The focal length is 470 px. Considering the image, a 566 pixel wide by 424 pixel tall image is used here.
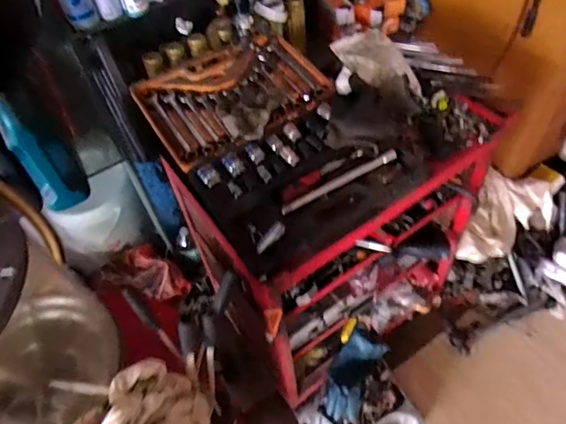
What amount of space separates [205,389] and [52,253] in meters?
0.282

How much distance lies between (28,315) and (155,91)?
614 millimetres

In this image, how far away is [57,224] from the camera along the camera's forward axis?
158.4 centimetres

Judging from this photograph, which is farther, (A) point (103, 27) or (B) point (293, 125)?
(A) point (103, 27)

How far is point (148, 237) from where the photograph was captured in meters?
1.786

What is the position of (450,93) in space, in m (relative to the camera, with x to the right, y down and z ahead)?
(0.398, -0.281, 1.086)

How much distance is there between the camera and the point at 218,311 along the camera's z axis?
4.597 feet

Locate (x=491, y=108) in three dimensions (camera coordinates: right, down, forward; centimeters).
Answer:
(46.5, -23.2, 101.9)

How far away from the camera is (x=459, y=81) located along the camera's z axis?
107.8 centimetres

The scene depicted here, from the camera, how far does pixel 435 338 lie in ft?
5.093

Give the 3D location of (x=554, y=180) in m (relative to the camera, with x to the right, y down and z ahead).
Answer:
(0.972, -0.112, 1.636)

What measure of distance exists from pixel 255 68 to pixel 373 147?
16.15 inches

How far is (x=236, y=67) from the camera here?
3.723 ft

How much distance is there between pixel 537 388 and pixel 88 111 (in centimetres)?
158.9

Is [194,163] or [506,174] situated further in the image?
[506,174]

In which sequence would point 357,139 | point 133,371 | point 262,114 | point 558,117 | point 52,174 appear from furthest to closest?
1. point 558,117
2. point 52,174
3. point 262,114
4. point 357,139
5. point 133,371

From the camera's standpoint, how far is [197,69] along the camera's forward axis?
1.198 m

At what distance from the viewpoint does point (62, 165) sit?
1180 mm

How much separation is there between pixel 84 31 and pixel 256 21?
1.373 feet

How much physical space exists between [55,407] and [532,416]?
137.4 centimetres

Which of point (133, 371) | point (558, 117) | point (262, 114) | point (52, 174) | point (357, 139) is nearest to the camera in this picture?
point (133, 371)

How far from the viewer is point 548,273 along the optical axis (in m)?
1.581
